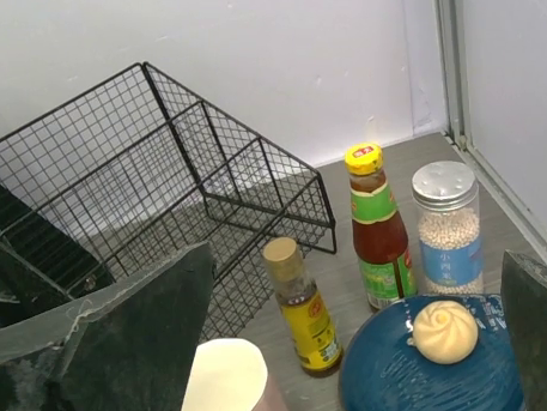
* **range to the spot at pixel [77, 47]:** 0.71 metres
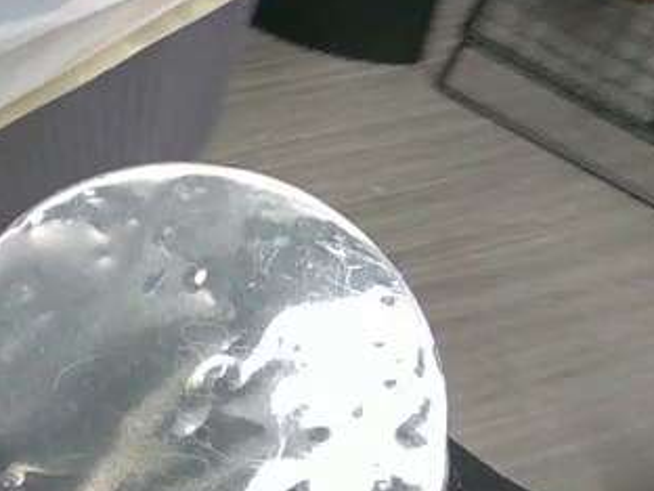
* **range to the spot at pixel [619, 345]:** 0.38 metres
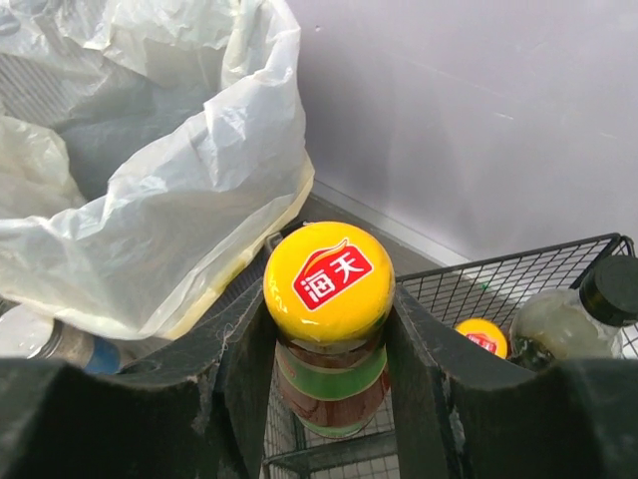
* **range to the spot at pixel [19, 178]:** 0.36 metres
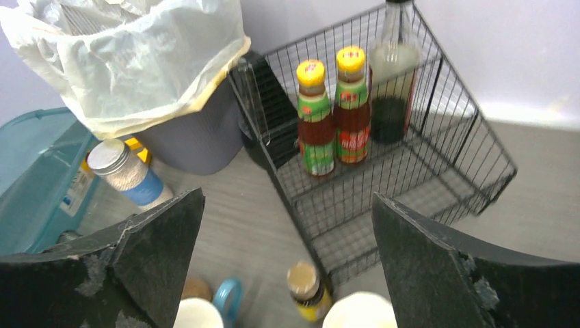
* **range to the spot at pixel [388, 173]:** 0.50 metres
